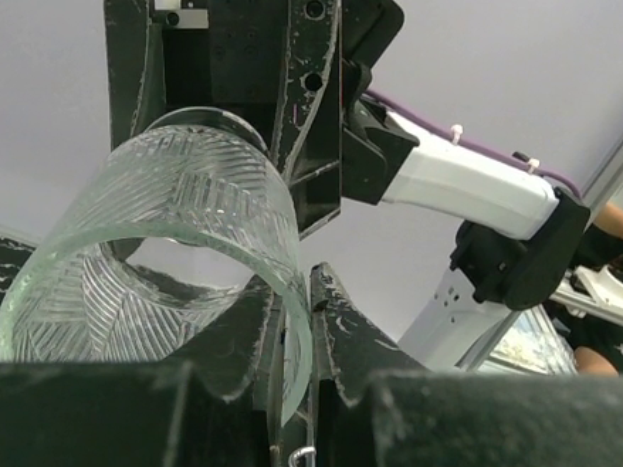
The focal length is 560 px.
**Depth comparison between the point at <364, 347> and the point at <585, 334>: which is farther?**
The point at <585, 334>

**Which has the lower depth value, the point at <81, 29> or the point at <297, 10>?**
The point at <297, 10>

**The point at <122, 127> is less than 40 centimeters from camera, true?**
Yes

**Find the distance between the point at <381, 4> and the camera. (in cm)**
32 centimeters

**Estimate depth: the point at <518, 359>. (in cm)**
113 centimeters

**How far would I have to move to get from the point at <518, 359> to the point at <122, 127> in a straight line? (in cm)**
106 centimeters

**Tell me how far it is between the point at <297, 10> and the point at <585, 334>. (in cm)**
156 centimeters

